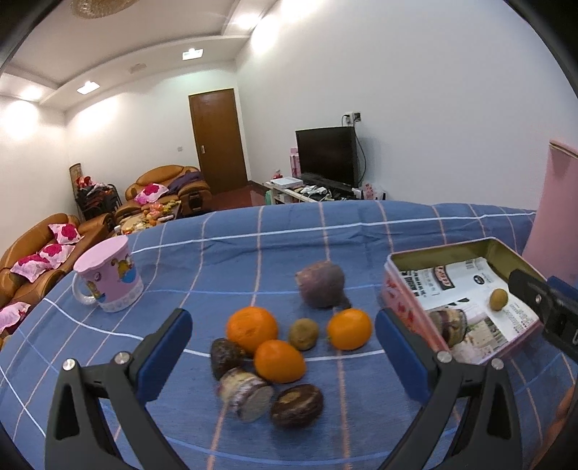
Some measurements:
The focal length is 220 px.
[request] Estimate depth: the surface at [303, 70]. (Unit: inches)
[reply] 65.6 in
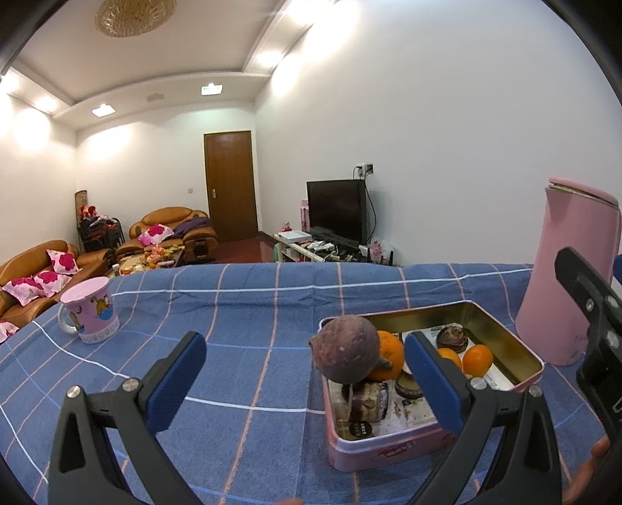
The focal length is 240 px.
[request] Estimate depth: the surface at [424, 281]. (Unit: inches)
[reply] 12.0 in
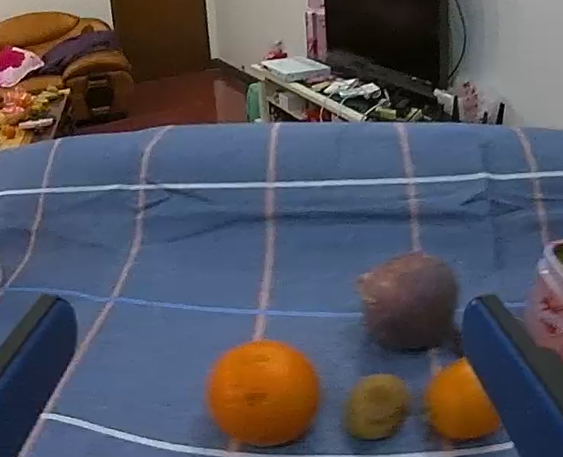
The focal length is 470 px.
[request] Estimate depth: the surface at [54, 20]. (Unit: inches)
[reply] 126.0 in
